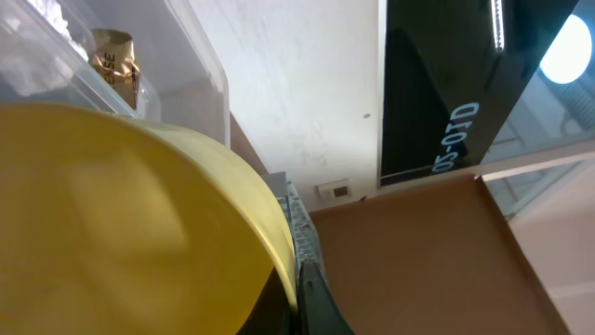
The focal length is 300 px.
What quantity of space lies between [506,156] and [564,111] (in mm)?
241

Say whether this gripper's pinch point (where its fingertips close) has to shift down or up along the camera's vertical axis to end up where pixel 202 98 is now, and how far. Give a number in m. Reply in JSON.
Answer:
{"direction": "up", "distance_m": 0.118}

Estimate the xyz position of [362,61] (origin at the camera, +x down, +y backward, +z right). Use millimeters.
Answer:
(-235, -668, 142)

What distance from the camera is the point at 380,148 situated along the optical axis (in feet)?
3.224

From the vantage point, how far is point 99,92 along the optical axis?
0.155 m

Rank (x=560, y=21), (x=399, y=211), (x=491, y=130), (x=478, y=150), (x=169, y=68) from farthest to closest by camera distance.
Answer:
(x=399, y=211)
(x=478, y=150)
(x=491, y=130)
(x=560, y=21)
(x=169, y=68)

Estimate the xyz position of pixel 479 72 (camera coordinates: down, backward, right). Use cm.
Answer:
(-24.8, -77.5, 46.9)

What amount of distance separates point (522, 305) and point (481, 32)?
0.921m

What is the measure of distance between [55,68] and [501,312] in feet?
4.302

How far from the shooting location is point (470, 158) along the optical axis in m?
1.150

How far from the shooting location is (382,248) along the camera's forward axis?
117.5 cm

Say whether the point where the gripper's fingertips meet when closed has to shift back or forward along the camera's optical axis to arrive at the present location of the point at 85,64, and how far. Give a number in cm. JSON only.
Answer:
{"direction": "forward", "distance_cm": 4.7}

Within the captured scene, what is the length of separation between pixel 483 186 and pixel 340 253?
64.4cm

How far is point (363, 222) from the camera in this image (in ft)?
4.071

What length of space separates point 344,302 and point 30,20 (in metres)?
1.163

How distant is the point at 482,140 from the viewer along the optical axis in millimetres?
1054

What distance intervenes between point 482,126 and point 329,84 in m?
0.593

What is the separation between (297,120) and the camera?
0.804 meters

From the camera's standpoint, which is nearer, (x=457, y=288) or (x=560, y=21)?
(x=560, y=21)

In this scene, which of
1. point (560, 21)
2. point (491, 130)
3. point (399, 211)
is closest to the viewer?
point (560, 21)

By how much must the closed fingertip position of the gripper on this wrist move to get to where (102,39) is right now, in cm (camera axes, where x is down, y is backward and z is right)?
(-15.9, -19.5, -18.9)

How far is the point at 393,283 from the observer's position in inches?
43.71

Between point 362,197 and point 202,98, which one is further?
point 362,197

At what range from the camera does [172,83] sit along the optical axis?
37.1 centimetres

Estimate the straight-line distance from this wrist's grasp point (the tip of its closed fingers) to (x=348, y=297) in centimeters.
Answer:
112.5

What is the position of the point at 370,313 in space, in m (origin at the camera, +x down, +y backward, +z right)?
(0.519, -1.075, 0.259)

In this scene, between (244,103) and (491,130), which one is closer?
(244,103)
